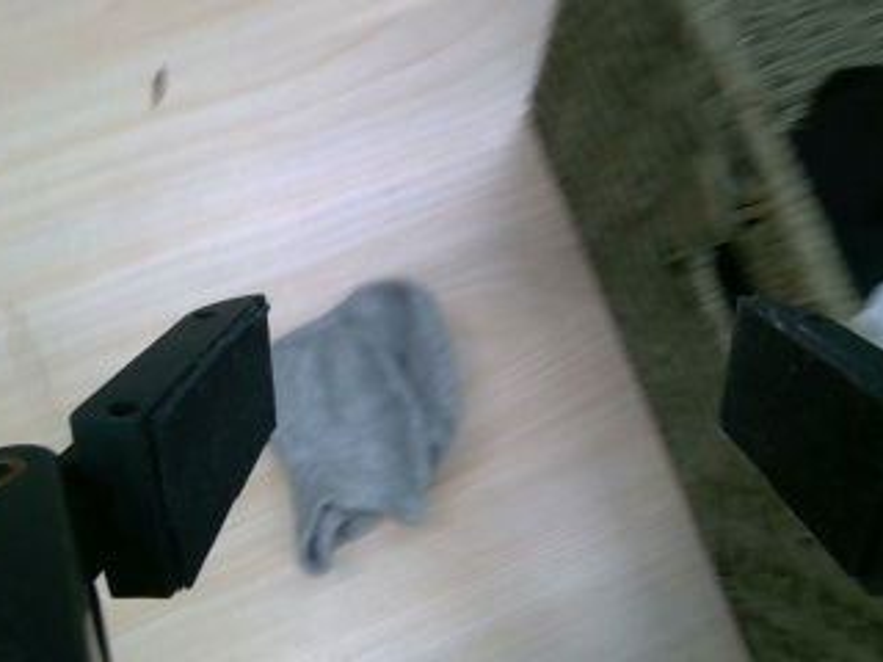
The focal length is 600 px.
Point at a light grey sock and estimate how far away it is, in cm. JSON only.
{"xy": [365, 373], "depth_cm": 22.8}
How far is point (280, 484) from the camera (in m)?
0.22
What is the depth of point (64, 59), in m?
0.24
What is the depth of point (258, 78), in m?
0.24
